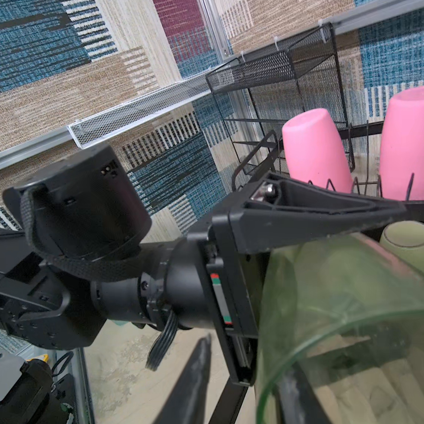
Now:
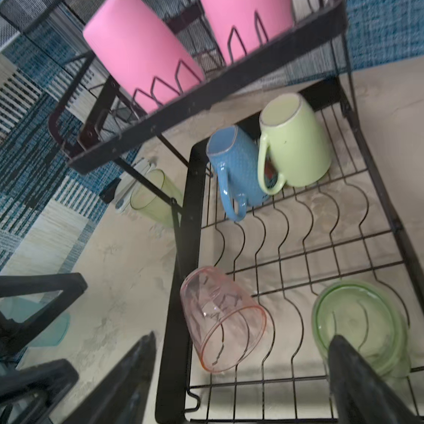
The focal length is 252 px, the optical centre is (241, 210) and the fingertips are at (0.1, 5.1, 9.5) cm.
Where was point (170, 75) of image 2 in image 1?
[336, 182]
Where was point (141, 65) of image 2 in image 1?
[315, 164]
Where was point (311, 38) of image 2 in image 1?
out of view
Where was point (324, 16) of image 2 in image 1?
out of view
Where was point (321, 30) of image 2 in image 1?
out of view
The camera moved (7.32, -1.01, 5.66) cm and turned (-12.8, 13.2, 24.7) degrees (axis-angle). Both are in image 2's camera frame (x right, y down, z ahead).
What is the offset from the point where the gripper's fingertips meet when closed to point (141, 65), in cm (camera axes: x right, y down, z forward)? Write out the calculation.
Match in image 1: (315, 164)
Lens distortion: small
Without the rotation = (315, 164) rotated by (12.8, -13.2, -24.7) degrees = (221, 90)
Disparity in x = 221 - 141 = 80 px
Pixels from centre = 221 - 241 = -20 px
Depth = (focal length × move right - pixels from centre × move ahead) / disparity = (252 × 7.32 - (-20) × 5.66) / 80 = (1844.64 - (-113.2)) / 80 = 1957.84 / 80 = 24.5 cm
Right of the camera ≈ -9.8 cm
Down from the camera ≈ -13.3 cm
From the fingertips = (right, down, depth) - fingertips = (-9.8, -13.3, 24.5) - (0.1, 5.1, 9.5) = (-9.9, -18.4, 15.0) cm
Would closing now pinch that exact spot? no
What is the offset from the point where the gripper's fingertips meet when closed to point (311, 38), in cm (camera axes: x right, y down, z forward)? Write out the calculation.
Match in image 1: out of view, so can't triangulate
Depth ≈ 16.3 cm
Right of the camera ≈ 4.5 cm
Down from the camera ≈ -10.4 cm
From the fingertips = (right, down, depth) - fingertips = (4.5, -10.4, 16.3) - (0.1, 5.1, 9.5) = (4.4, -15.5, 6.8) cm
Would closing now pinch that exact spot? no
